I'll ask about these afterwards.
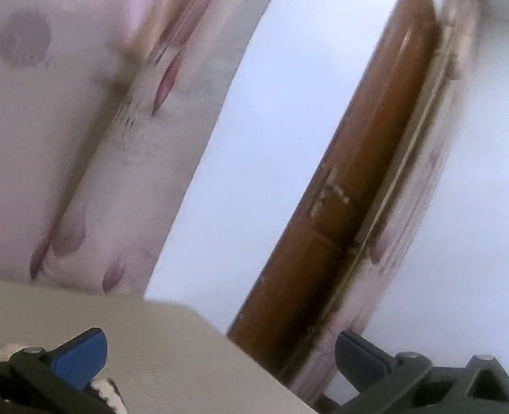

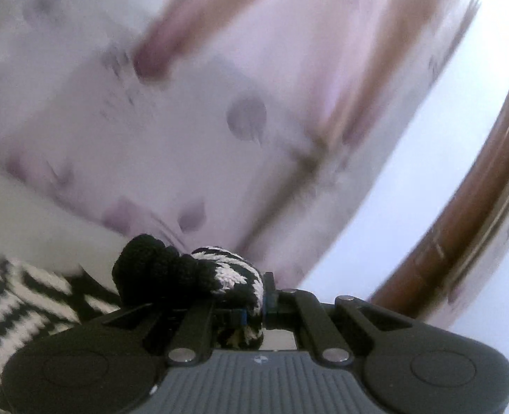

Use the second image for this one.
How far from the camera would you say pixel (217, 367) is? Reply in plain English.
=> From where the picture was taken, pixel (217, 367) is about 54 mm away.
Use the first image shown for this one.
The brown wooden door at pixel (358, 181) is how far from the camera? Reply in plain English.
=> By my estimate, the brown wooden door at pixel (358, 181) is 1214 mm from the camera.
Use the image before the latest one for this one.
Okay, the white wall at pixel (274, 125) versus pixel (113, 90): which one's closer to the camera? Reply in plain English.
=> Looking at the white wall at pixel (274, 125) and pixel (113, 90), the camera sits closer to pixel (113, 90).
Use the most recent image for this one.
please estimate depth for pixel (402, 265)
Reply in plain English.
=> Seen from the camera, pixel (402, 265) lies at a depth of 894 mm.
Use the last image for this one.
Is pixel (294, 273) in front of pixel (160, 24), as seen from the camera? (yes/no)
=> no
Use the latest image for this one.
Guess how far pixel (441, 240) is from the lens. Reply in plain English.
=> Seen from the camera, pixel (441, 240) lies at a depth of 911 mm.
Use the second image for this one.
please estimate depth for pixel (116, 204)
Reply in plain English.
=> From where the picture was taken, pixel (116, 204) is about 447 mm away.
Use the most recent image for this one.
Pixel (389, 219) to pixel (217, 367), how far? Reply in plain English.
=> Taking depth into account, pixel (389, 219) and pixel (217, 367) are 800 mm apart.
